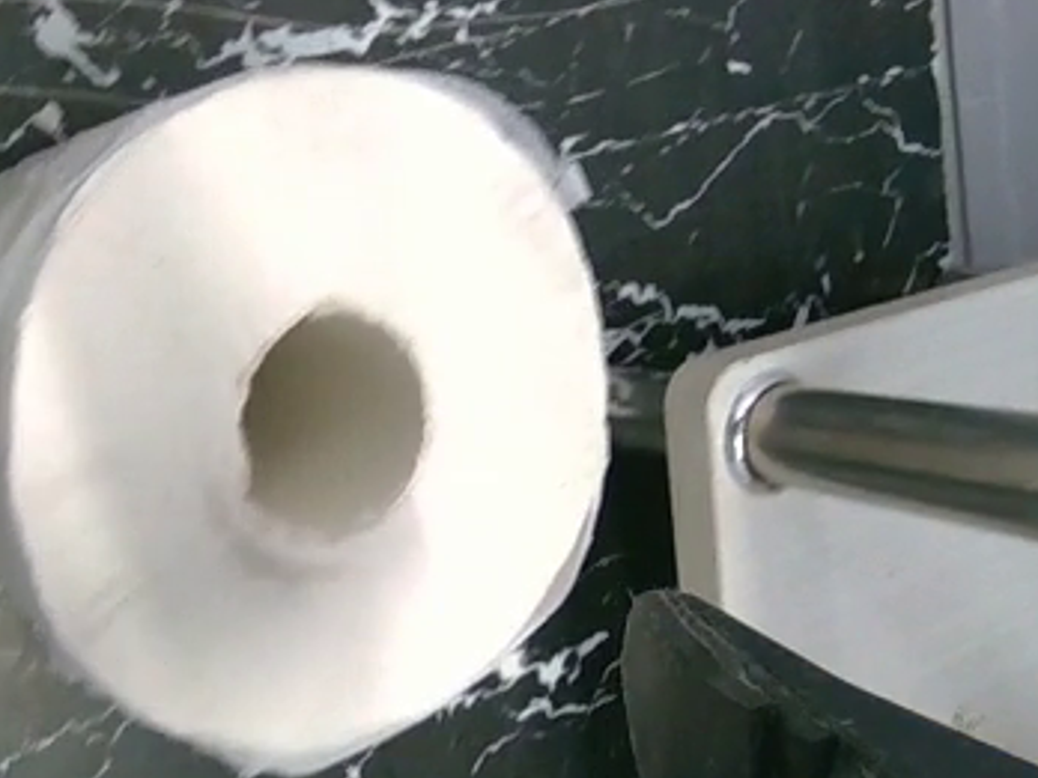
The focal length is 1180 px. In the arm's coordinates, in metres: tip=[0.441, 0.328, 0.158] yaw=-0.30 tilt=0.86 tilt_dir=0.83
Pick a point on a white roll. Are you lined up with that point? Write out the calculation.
White roll: at (266, 546)
Where the gripper would land, going straight down: (194, 565)
Error right in the picture ≈ 0.012 m
Error up in the picture ≈ 0.002 m
Picture right, in the arm's axes = (cos(yaw), sin(yaw)) = (cos(-0.30), sin(-0.30)) = (0.955, -0.296)
Picture up, in the arm's axes = (-sin(yaw), cos(yaw)) = (0.296, 0.955)
Move = error right × picture right + error up × picture up = 0.012 × (0.955, -0.296) + 0.002 × (0.296, 0.955) = (0.012, -0.002) m
Goal = tip + move = (0.441, 0.328) + (0.012, -0.002) = (0.453, 0.326) m
Distance to move = √(0.012² + (-0.002)²) = 0.012 m
Lined up (within 0.02 m)? 0.012 < 0.02, so yes
